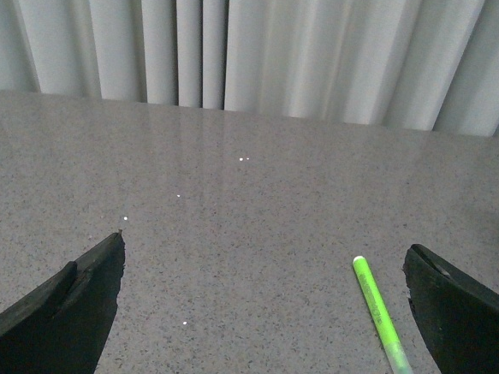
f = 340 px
> Tell me the sideways distance I'd have to cover to line up with the green marker at x=378, y=310.
13.0cm to the right
> How far should I advance the hand so its fingertips are level with the green marker at x=378, y=310?
13.3cm
> In the gripper's frame, where vertically is the green marker at x=378, y=310 compared with the gripper's line of pointing?
20.0cm down
